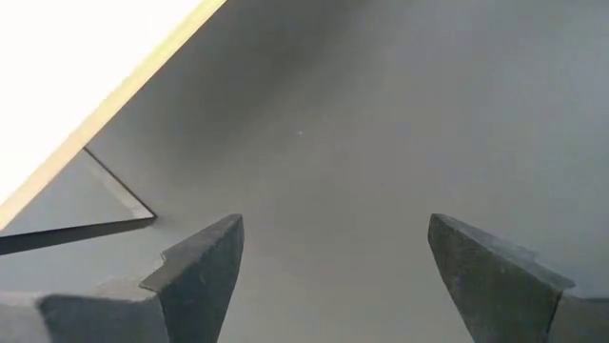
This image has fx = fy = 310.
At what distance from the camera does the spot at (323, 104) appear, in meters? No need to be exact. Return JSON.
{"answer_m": 0.26}
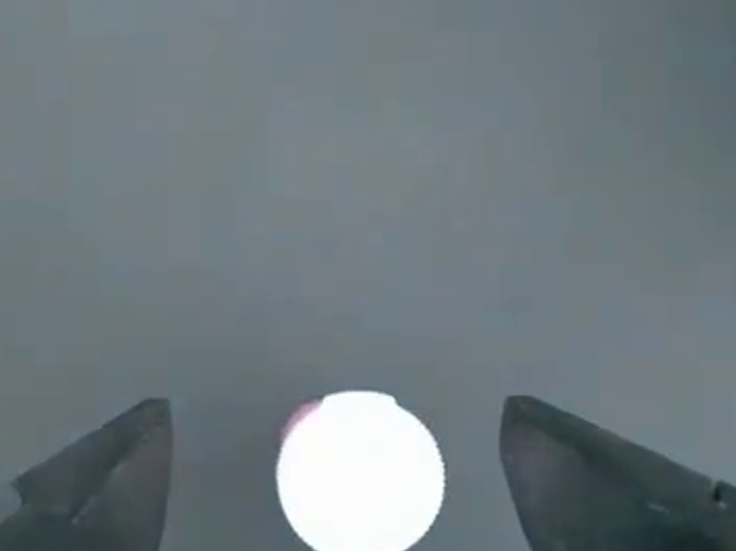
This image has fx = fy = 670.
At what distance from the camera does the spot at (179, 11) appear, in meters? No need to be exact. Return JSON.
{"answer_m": 0.18}
